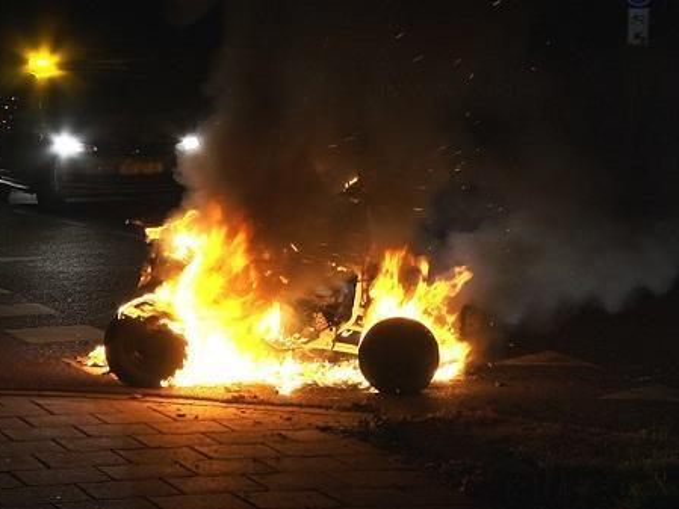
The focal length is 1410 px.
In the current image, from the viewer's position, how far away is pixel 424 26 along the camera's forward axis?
9148 millimetres

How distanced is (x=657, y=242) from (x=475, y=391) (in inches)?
331

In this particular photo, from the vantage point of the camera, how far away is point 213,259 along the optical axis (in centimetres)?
827

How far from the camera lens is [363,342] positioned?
7854mm

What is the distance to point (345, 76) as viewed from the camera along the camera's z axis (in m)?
8.67

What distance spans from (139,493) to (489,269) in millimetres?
5838

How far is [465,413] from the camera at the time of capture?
710 centimetres

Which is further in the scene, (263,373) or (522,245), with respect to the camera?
(522,245)

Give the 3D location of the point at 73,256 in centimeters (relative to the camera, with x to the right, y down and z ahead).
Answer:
(-281, 2, 1482)

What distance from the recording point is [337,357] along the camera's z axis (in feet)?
29.1

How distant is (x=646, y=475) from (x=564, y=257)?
23.7ft

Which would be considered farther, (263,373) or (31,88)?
(31,88)

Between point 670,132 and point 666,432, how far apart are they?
16.5m

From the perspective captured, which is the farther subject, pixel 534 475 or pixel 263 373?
pixel 263 373

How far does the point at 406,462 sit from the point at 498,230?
218 inches

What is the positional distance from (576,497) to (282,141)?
3584mm

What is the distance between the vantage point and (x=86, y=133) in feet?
67.6

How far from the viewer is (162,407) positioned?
731 centimetres

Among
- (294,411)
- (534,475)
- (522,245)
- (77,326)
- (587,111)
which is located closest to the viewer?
(534,475)

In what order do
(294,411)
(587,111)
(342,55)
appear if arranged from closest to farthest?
(294,411) < (342,55) < (587,111)

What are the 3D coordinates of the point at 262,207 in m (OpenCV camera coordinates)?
(-0.45, -0.28, 8.27)

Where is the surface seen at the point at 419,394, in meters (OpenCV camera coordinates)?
(0.45, 0.78, 7.83)

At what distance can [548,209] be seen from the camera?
13.0 meters
